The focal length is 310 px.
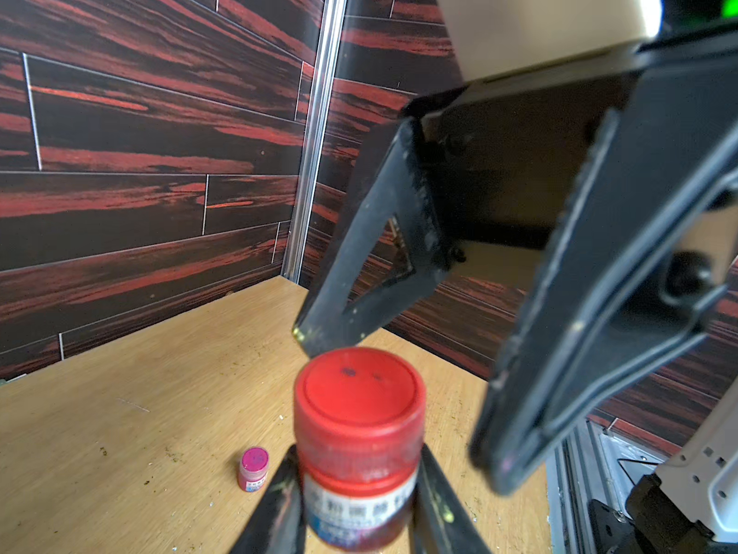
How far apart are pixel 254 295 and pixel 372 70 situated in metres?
0.534

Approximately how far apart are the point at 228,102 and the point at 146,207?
0.216 meters

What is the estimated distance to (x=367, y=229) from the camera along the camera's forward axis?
4.34 inches

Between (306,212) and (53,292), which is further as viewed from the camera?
(306,212)

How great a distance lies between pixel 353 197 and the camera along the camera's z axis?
0.365 ft

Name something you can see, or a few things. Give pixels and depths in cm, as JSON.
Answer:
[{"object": "red jar", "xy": [358, 446], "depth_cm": 6.5}]

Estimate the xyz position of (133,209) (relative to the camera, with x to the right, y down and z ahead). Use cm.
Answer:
(-35.4, -9.4, 44.3)

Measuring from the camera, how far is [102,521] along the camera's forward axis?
28.8cm

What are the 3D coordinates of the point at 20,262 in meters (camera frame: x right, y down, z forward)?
(-0.422, -0.017, 0.351)

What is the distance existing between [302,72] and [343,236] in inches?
26.88

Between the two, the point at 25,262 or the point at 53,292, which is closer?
the point at 25,262

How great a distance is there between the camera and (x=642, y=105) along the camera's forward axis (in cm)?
6.8

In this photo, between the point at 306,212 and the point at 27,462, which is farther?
the point at 306,212

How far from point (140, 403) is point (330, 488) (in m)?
0.468

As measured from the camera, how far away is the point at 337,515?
0.237 feet

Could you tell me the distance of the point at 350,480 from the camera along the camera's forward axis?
6.9 centimetres

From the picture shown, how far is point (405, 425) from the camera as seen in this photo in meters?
0.069

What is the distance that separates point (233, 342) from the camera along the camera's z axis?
0.565 m
